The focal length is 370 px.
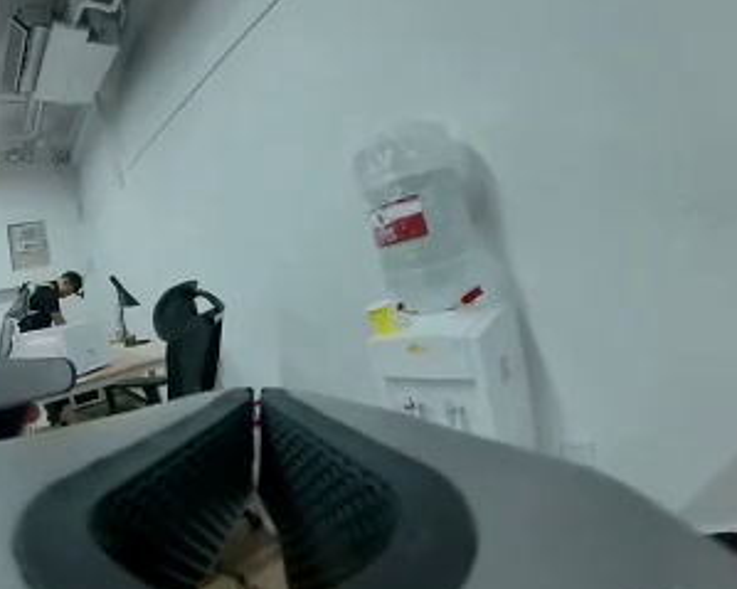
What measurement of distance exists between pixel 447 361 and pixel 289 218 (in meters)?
0.904

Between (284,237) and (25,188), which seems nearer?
(284,237)

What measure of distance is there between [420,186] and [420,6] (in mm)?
591

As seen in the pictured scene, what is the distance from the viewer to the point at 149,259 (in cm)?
245.0

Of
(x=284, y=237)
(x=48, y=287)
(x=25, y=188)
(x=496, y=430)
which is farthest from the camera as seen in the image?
(x=25, y=188)

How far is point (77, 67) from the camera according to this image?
176.6 centimetres

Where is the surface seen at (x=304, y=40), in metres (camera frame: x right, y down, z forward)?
(-0.202, -0.955, 1.184)

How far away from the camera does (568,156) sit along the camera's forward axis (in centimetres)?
86.5

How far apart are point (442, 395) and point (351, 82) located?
99.6cm

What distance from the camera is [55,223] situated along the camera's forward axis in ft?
10.776

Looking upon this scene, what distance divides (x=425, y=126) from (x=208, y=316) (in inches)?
33.59

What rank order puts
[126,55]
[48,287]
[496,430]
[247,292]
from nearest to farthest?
[496,430], [247,292], [126,55], [48,287]

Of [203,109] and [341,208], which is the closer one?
[341,208]

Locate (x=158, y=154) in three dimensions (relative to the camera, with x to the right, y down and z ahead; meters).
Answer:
(-1.360, -0.893, 2.048)

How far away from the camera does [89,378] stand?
1444 mm

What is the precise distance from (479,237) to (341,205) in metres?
0.502

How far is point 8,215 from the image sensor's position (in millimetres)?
2830

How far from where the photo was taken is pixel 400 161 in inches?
34.64

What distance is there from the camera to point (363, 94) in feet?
3.693

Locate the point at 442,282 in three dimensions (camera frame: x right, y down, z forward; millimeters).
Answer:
(178, -27, 927)

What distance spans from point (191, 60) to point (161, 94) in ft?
1.424

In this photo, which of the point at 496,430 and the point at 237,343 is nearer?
the point at 496,430

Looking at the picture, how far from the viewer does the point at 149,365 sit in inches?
69.93
